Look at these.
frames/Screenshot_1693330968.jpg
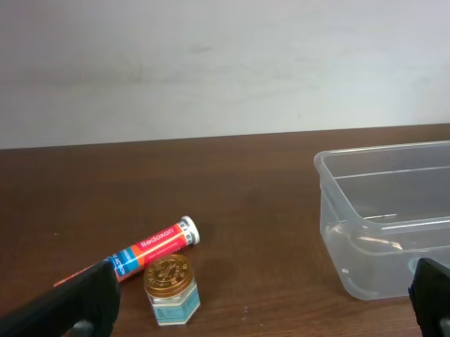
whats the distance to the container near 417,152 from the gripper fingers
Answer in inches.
12.0
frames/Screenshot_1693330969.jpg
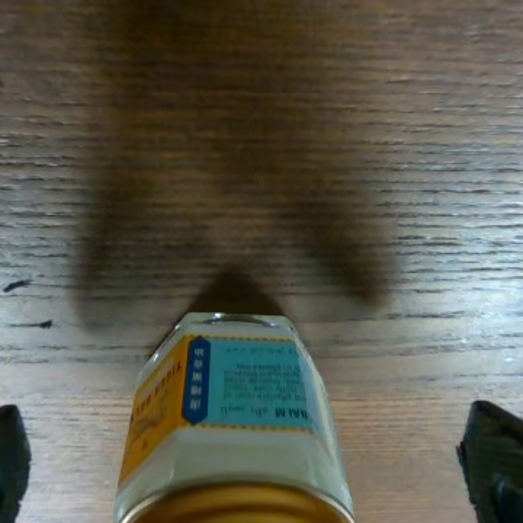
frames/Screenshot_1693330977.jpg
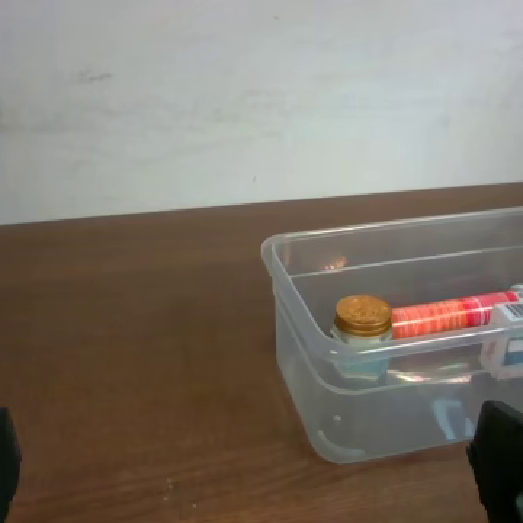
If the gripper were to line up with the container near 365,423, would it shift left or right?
right
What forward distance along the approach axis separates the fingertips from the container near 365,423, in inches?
4.9
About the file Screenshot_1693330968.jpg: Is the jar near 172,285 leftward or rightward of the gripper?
left
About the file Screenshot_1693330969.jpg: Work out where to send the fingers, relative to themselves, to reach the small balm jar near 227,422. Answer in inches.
left by 0.1, up by 0.5, back by 0.5
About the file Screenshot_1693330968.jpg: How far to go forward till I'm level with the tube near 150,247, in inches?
6.8
